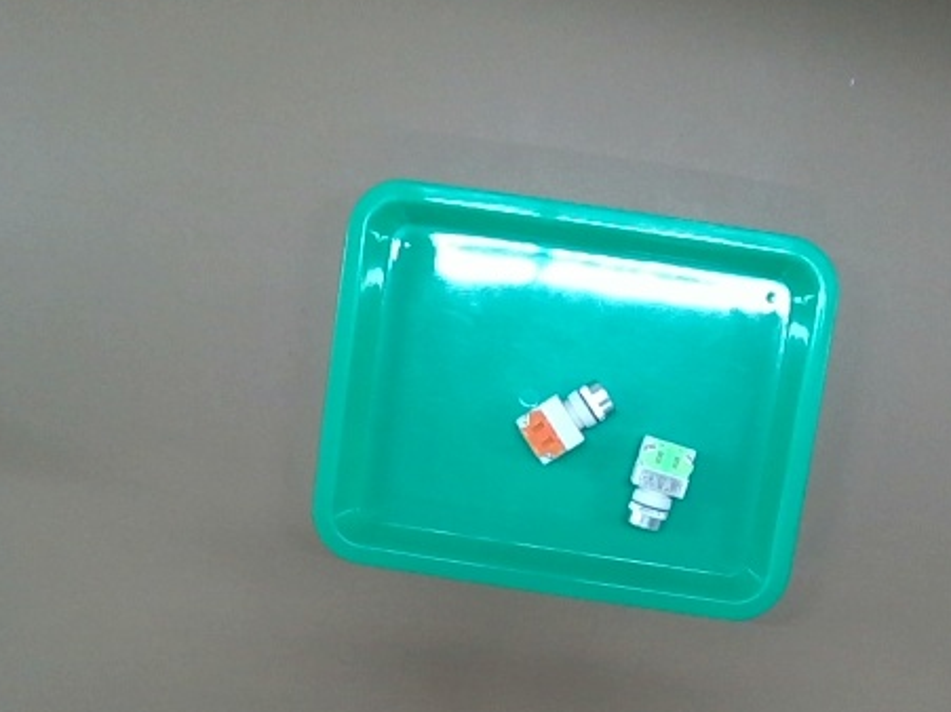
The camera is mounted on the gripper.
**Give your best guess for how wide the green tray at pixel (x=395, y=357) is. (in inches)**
13.1 in

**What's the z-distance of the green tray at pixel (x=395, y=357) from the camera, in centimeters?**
Close to 58.4 cm.

